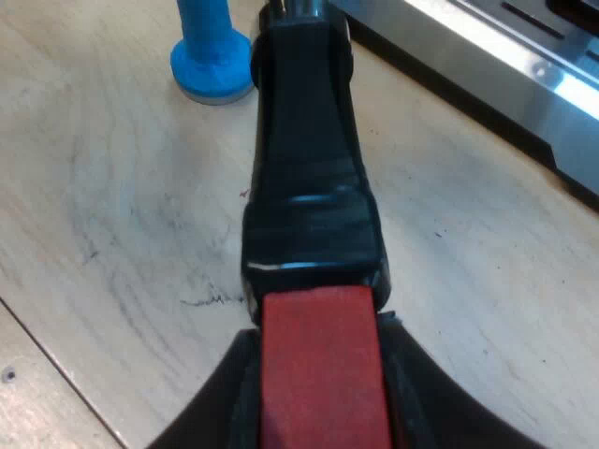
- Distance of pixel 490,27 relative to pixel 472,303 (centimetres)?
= 13.8
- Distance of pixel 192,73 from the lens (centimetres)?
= 32.4
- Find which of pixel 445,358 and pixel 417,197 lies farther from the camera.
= pixel 417,197
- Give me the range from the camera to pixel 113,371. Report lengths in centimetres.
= 26.2
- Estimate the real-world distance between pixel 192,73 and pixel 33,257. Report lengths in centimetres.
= 13.0
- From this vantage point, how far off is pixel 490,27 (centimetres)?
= 28.8
